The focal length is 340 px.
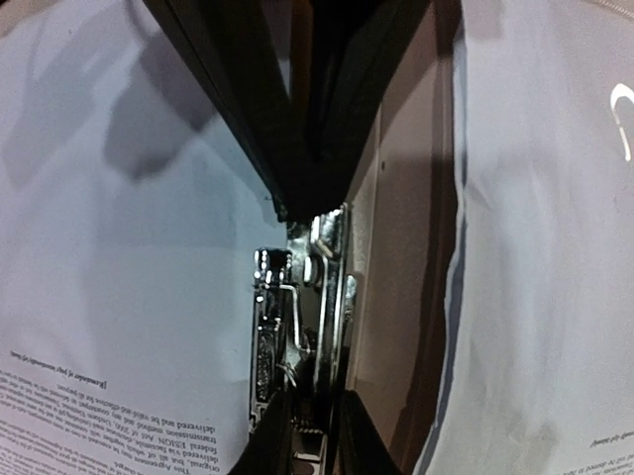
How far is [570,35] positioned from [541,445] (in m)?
0.150

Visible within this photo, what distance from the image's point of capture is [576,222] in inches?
3.37

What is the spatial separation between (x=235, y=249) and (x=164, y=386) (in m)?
0.057

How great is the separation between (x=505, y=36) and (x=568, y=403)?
128mm

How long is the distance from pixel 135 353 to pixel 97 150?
77 mm

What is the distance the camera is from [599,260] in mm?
84

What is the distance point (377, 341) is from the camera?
0.306 feet

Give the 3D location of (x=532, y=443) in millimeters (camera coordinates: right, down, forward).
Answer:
(75, 73, 83)

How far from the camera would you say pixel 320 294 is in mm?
92

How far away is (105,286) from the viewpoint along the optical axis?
106 millimetres

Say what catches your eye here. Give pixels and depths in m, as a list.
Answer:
- shiny metal clip (302, 307): 0.092 m

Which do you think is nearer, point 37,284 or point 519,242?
point 519,242

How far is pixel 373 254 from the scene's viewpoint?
0.308 ft

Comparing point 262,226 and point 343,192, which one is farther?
point 262,226

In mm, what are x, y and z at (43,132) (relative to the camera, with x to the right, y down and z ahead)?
(-123, -45, 114)

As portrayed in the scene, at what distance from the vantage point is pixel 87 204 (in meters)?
0.108

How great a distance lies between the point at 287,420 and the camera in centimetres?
7.9
